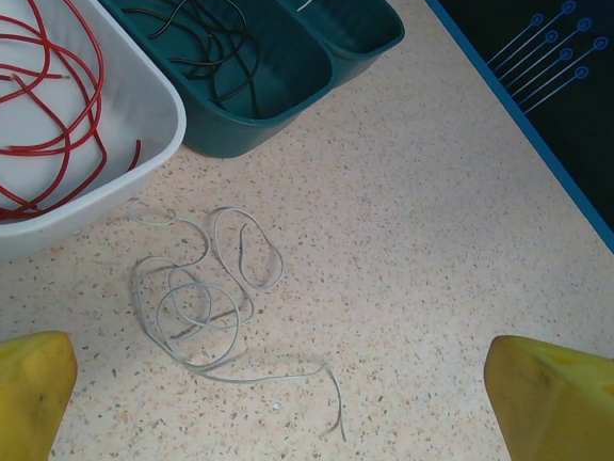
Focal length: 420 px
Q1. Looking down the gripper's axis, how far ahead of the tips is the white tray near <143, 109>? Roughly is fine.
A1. 23 cm

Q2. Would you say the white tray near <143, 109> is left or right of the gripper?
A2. Left

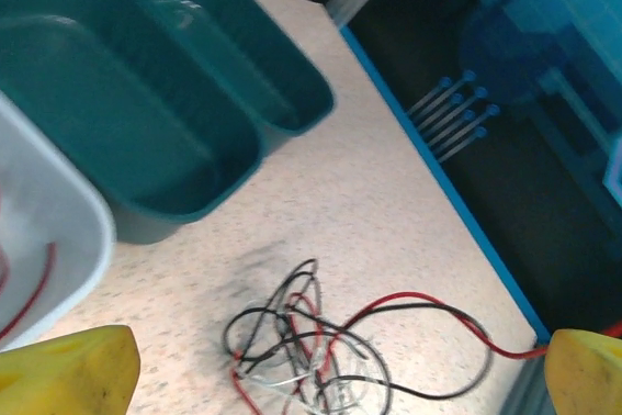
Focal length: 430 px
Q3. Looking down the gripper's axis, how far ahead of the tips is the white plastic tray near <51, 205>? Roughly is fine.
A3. 16 cm

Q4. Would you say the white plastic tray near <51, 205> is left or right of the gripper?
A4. Left

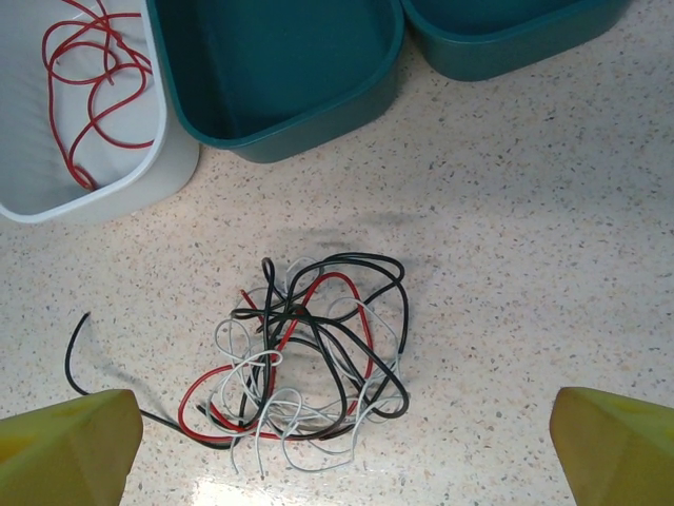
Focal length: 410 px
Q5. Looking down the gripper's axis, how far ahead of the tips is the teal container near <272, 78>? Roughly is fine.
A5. 30 cm

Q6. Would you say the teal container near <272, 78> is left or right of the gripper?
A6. Left

